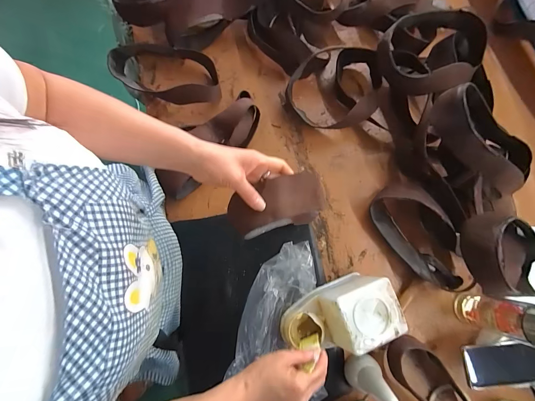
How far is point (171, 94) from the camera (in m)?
0.655
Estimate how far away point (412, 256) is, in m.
0.561
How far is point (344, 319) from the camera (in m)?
0.508
